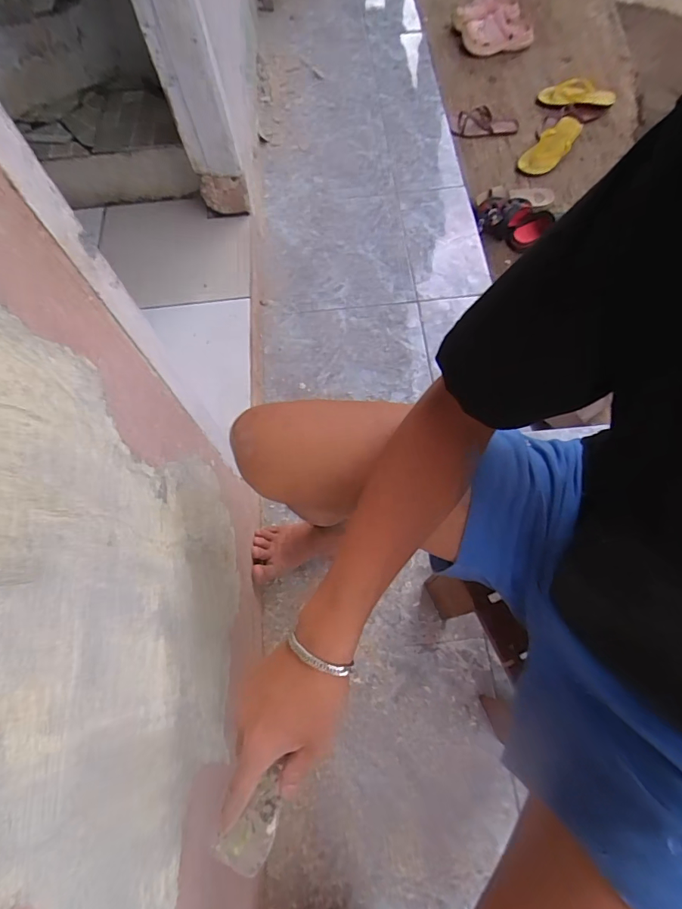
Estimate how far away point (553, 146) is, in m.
1.474
